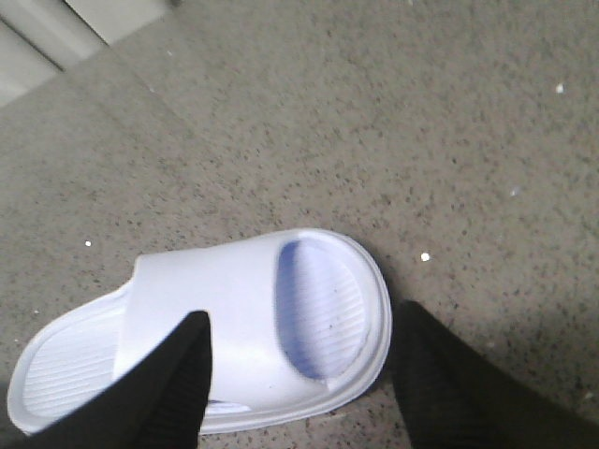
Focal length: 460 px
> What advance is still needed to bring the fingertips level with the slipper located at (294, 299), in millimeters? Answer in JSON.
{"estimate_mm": 106}
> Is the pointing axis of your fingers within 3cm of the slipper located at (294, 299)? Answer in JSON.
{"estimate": false}
